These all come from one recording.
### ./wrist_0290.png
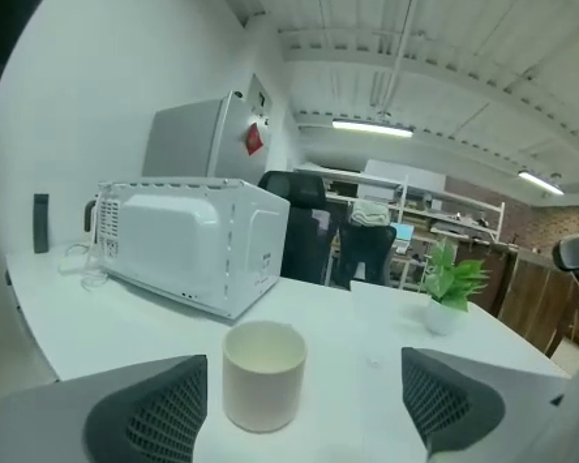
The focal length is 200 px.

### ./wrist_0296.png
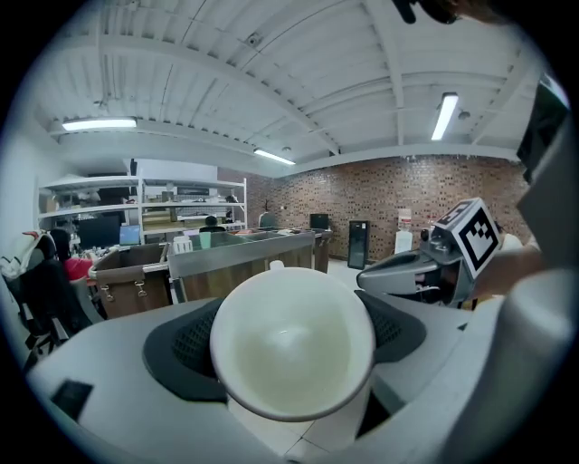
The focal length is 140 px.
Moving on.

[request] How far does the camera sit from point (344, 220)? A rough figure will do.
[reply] ~319 cm
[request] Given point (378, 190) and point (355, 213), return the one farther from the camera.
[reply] point (355, 213)
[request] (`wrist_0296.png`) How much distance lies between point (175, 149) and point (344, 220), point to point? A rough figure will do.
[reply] ~412 cm
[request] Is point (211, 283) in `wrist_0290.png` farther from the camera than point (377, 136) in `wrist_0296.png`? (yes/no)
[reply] no
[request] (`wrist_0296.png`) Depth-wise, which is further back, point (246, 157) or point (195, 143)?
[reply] point (246, 157)
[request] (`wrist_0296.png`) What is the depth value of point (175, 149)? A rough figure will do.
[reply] ~208 cm
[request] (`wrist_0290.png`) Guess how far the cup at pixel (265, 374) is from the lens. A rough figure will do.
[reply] ~13 cm
